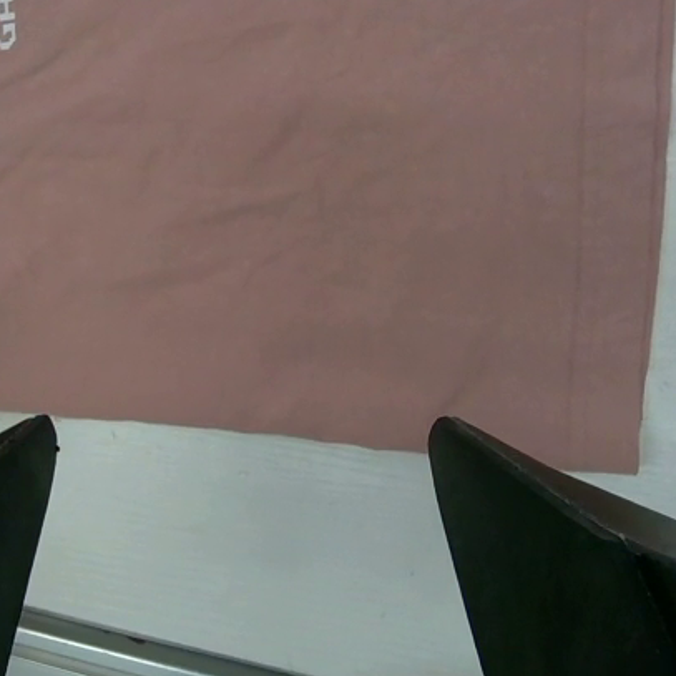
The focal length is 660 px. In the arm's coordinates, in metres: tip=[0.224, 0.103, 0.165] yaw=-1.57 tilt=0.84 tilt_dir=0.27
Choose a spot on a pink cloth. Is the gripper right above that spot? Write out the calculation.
Pink cloth: at (309, 190)
Where the gripper would land: (342, 366)
Offset right in the picture ≈ -0.014 m
Offset up in the picture ≈ 0.078 m
Picture right, in the arm's axes = (cos(yaw), sin(yaw)) = (cos(-1.57), sin(-1.57)) = (0.001, -1.000)
Picture up, in the arm's axes = (-sin(yaw), cos(yaw)) = (1.000, 0.001)
Move = offset right × picture right + offset up × picture up = -0.014 × (0.001, -1.000) + 0.078 × (1.000, 0.001) = (0.078, 0.014) m
Goal = tip + move = (0.224, 0.103) + (0.078, 0.014) = (0.302, 0.117) m
Distance to move = √(0.078² + 0.014²) = 0.079 m
Lined up (within 0.02 m)? 0.079 ≥ 0.02, so no
